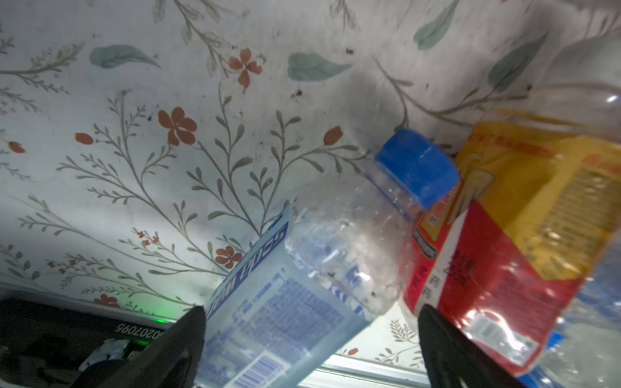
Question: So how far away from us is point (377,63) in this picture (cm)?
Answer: 11.1 cm.

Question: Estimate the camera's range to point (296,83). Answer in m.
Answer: 0.113 m.

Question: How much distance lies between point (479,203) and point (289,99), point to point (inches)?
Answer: 3.8 in.

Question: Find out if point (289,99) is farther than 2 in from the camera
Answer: Yes.

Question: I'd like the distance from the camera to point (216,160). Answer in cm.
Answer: 12.4 cm.

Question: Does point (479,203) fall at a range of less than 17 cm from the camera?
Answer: Yes.

